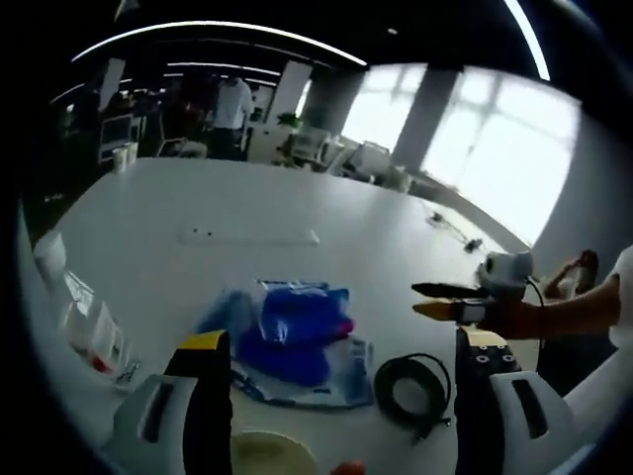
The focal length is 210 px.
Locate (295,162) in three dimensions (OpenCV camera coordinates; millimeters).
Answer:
(-632, -1239, 2976)

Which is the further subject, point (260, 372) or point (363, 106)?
point (363, 106)

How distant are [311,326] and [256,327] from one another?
0.069 metres

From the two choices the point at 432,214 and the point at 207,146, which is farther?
the point at 207,146

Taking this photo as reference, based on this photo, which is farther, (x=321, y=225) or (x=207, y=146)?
(x=207, y=146)

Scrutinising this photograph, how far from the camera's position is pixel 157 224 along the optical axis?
316mm

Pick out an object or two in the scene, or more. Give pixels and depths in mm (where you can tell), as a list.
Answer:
- white table [297, 198]: 651 mm
- flat white strip [247, 236]: 400 mm
- bottle [49, 252]
- blue plastic packet [292, 332]: 235 mm
- coiled black cable [415, 391]

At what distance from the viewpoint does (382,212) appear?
2.670 feet

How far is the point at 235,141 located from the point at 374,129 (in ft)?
7.682

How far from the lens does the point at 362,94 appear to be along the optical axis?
3.450m

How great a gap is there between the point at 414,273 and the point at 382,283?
0.127 metres

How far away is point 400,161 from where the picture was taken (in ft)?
9.251

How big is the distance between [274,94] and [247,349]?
5.720m

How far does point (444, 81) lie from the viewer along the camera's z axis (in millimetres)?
1962

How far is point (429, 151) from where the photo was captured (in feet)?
7.846

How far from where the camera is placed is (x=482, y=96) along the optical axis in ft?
5.295

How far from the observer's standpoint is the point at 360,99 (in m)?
3.524

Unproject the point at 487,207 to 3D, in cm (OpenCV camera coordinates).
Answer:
(162.6, -40.4, 183.1)
